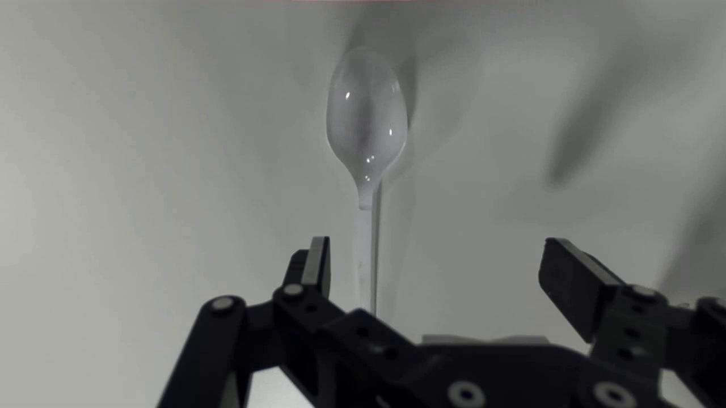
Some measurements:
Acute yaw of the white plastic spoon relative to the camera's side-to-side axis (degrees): 89
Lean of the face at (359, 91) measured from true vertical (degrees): 89
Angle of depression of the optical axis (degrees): 75
